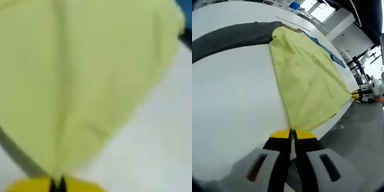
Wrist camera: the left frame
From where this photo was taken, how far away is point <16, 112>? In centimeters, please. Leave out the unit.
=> 13.4
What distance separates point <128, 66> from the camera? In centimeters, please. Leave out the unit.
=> 18.0
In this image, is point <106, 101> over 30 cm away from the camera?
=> No.
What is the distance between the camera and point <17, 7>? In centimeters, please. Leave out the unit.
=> 19.1
